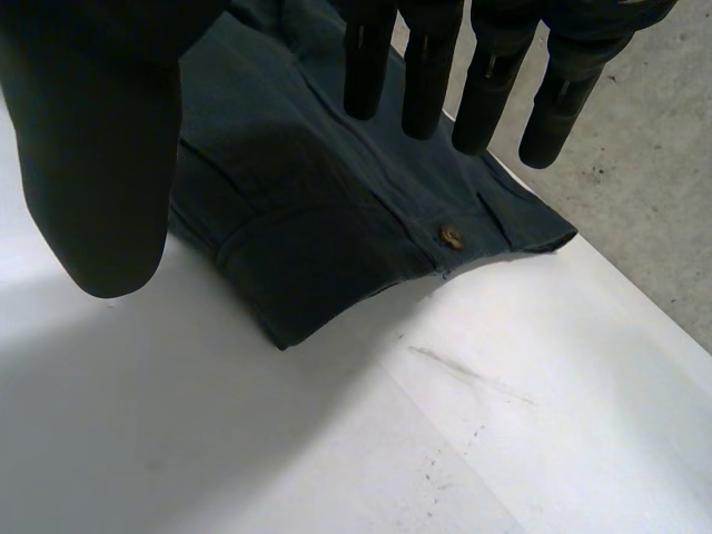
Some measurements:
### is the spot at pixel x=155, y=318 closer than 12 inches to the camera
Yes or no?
yes

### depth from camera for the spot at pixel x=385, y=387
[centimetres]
16.9 centimetres

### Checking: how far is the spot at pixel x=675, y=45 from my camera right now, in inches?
20.5 inches

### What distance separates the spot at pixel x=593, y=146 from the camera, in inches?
23.1 inches

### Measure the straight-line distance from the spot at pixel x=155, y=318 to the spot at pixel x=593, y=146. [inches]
24.4 inches

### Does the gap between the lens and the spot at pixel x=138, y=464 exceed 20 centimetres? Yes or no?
no

